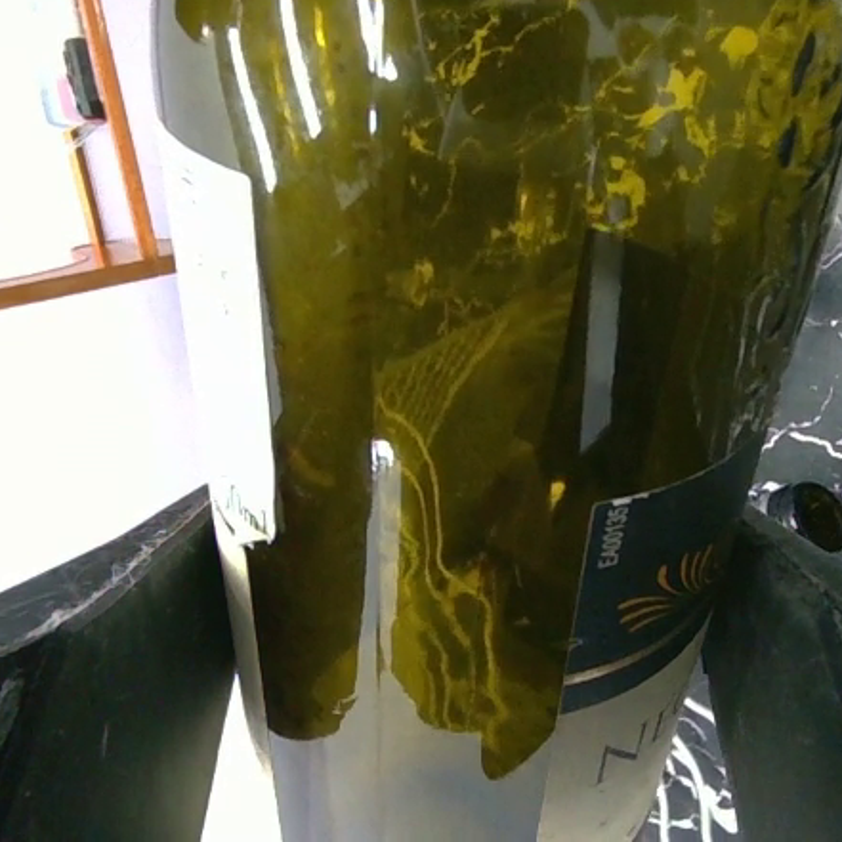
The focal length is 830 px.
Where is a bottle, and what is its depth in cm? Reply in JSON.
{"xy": [508, 121], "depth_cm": 6.4}
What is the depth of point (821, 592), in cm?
9.1
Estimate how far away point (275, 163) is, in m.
0.068
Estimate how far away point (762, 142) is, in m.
0.069
